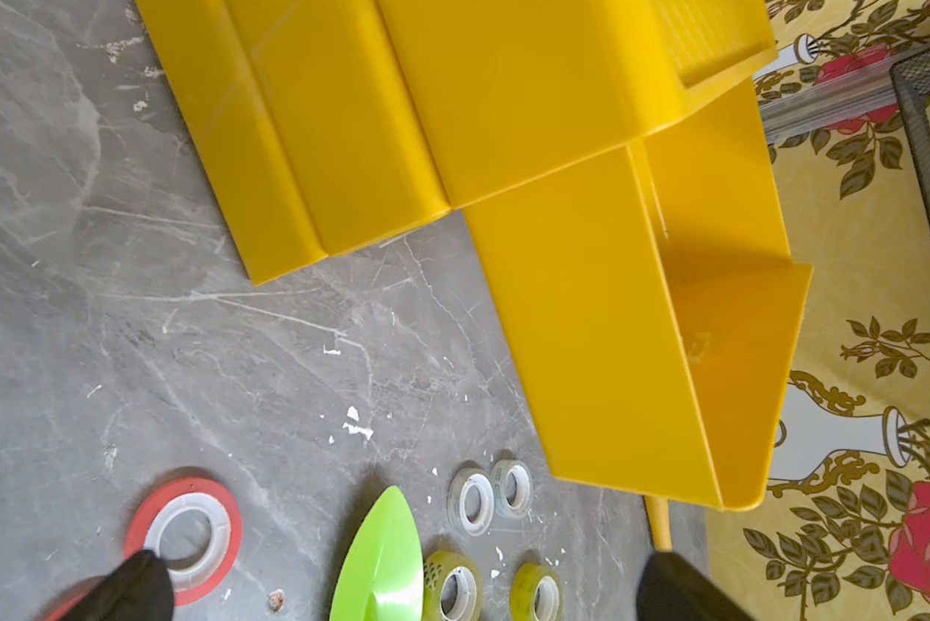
### Should the gripper go down or up in the frame to narrow its gap to the yellow plastic drawer at (648, 285)?
up

### Would the fingers be to the right of the bright green plastic trowel in this picture? Yes or no?
yes

### Left or right: which way does the bright green plastic trowel travel to reach the yellow plastic drawer at (648, 285) in this shot?
right

### If a person carried the yellow plastic drawer at (648, 285) to the bright green plastic trowel, would they be moving it farther from the camera or closer to the camera?
farther

### in the picture, is the yellow plastic drawer at (648, 285) down or up relative to the bright green plastic trowel?
up

